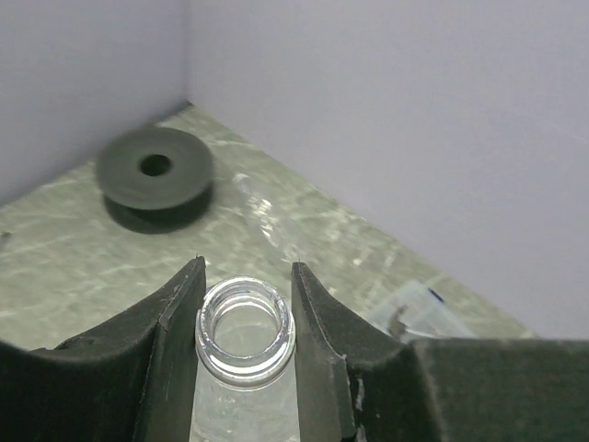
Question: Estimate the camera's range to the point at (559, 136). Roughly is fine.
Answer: about 49 centimeters

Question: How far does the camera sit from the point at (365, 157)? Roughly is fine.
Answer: about 68 centimeters

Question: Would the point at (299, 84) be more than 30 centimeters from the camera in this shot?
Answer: yep

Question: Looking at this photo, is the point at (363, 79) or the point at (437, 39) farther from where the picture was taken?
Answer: the point at (363, 79)

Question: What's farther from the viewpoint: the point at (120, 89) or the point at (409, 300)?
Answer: the point at (120, 89)

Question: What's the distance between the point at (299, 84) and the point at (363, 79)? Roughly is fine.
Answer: about 13 centimeters

